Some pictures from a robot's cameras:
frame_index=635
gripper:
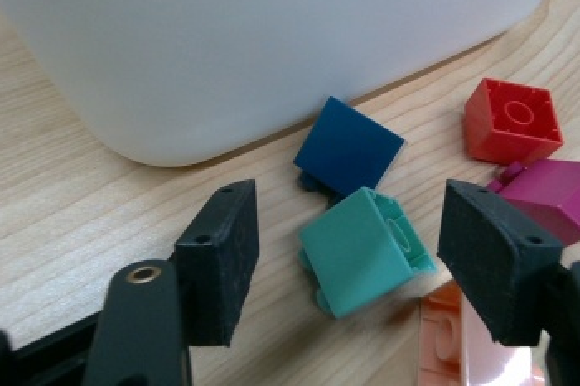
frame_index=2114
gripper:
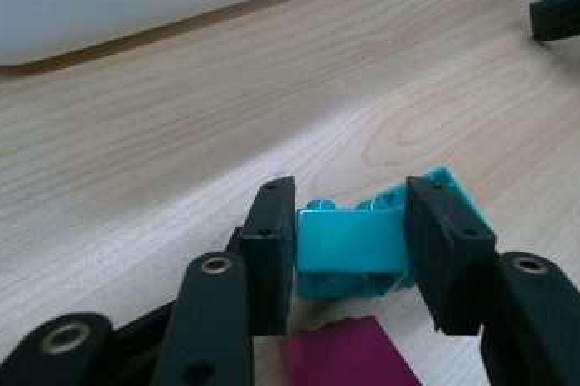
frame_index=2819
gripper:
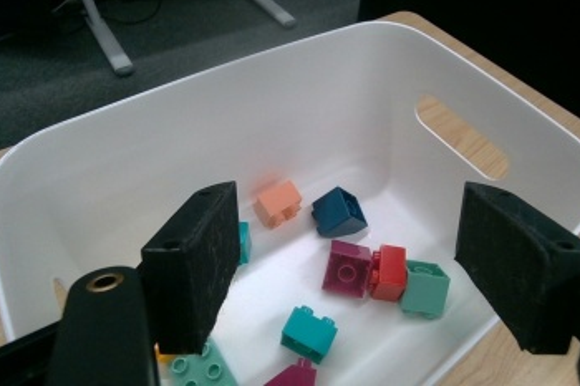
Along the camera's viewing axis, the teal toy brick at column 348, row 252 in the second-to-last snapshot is 4 inches out.
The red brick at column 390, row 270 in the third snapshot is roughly 1 inch across.
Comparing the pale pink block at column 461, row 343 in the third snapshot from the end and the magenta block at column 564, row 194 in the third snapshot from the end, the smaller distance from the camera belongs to the pale pink block.
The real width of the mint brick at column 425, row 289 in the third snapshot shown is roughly 1 inch.
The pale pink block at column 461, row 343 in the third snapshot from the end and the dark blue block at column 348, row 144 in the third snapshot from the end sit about 3 inches from each other.
